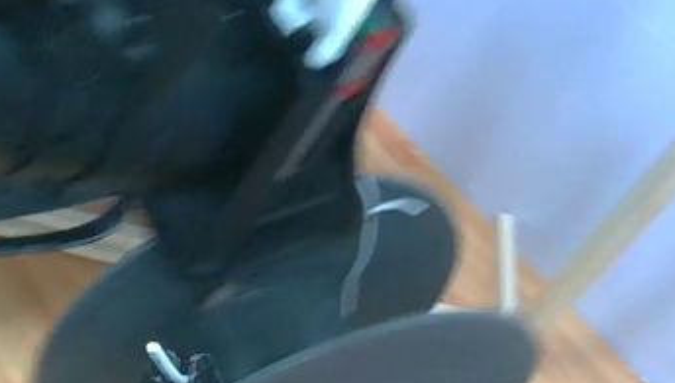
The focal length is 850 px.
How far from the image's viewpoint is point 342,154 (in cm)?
27.1

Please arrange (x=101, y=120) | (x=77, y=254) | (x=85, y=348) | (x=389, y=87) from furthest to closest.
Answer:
(x=389, y=87) → (x=77, y=254) → (x=85, y=348) → (x=101, y=120)

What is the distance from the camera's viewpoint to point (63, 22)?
0.559 feet

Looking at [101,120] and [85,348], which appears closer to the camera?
[101,120]

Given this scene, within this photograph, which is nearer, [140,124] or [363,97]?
[140,124]

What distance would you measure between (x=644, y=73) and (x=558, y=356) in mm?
235

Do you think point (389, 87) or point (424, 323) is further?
point (389, 87)

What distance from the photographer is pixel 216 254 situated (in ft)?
0.787

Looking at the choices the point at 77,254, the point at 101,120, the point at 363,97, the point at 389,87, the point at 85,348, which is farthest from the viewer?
the point at 389,87

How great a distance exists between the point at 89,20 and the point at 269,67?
56 mm

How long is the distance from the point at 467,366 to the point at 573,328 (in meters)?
0.453

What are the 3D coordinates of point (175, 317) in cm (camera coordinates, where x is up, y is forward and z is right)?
(-4.2, 27.6, -5.4)

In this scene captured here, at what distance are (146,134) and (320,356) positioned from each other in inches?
4.03

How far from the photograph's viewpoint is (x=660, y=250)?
0.683m

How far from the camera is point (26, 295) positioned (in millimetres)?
606

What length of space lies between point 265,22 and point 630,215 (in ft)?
1.303

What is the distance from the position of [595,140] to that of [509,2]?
12.8 centimetres

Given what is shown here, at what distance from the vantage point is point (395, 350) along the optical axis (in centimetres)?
28.7

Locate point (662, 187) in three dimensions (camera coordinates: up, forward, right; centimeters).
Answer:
(0.1, 53.5, 19.0)

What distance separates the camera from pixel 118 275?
273 mm

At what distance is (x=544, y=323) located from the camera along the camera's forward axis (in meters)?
0.644

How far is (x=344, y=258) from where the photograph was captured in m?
0.321

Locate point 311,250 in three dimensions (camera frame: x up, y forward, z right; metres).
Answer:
(-0.021, 0.303, -0.010)
